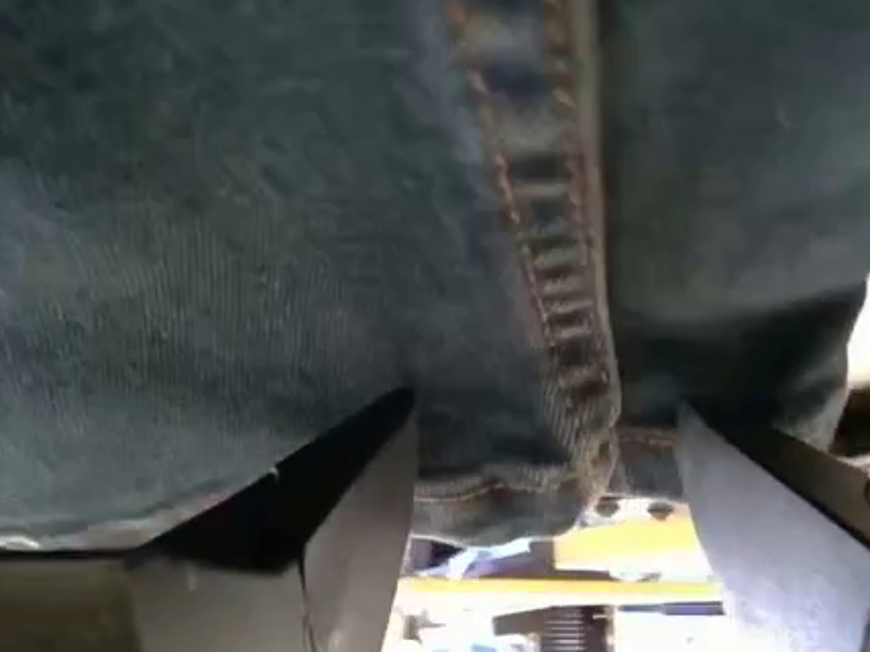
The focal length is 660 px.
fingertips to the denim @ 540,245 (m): 0.04
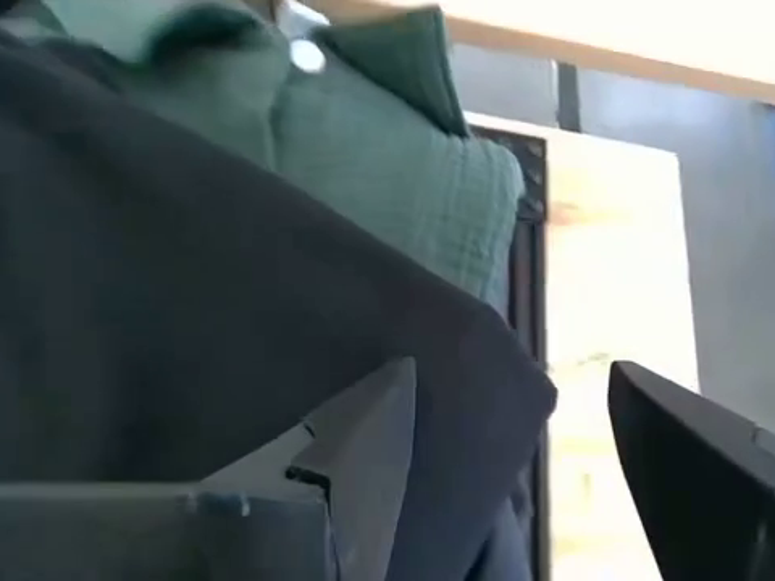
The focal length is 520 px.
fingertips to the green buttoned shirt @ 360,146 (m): 0.11
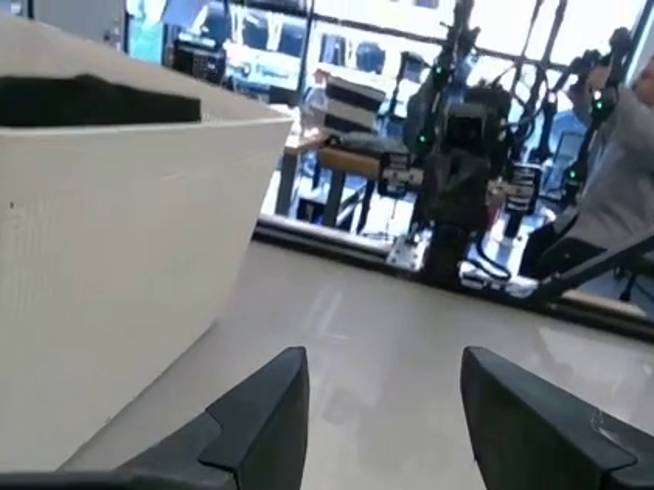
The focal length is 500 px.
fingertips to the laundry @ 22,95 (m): 0.41
